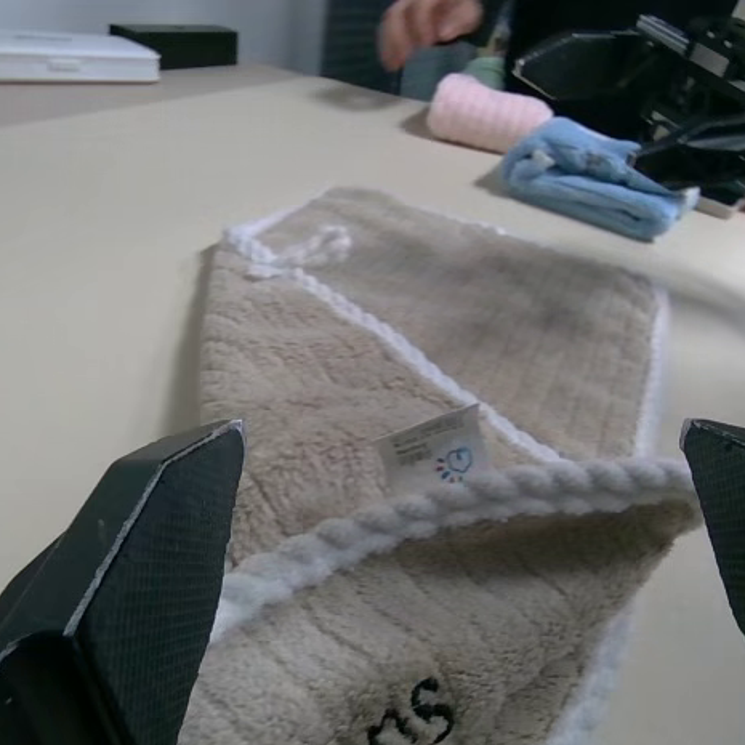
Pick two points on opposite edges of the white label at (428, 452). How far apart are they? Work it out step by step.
Actual size ≈ 2.6 cm
Opposite edges: (383, 464), (482, 439)
Apparent size = √((482 - 383)² + (464 - 439)²) = 102 px
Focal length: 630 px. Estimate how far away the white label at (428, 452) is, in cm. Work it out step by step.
Depth = focal length × actual size / apparent size = 630 × 2.6 / 102 = 16.1 cm
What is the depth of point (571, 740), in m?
0.129
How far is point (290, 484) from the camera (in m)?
0.169
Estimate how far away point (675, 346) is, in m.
0.316
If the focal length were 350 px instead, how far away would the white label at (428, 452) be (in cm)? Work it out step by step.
Depth = focal length × actual size / apparent size = 350 × 2.6 / 102 = 8.9 cm
